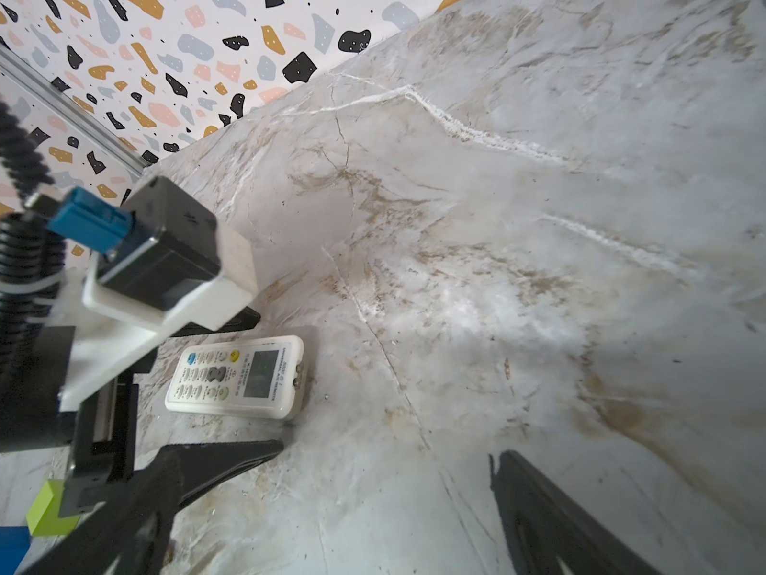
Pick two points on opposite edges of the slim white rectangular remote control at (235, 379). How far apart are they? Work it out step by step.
Physical size ≈ 5.0 cm
Edges: (233, 415), (238, 341)
Size in the image = √((238 - 233)² + (415 - 341)²) = 74 px
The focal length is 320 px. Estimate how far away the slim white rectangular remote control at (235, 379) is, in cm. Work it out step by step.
Distance from the camera = focal length · physical size / size in the image = 320 · 5.0 / 74 = 21.6 cm
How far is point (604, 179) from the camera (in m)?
0.171
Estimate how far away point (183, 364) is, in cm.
27.1
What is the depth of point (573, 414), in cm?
13.4
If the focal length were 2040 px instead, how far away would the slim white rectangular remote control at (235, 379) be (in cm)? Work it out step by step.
Distance from the camera = focal length · physical size / size in the image = 2040 · 5.0 / 74 = 137.8 cm
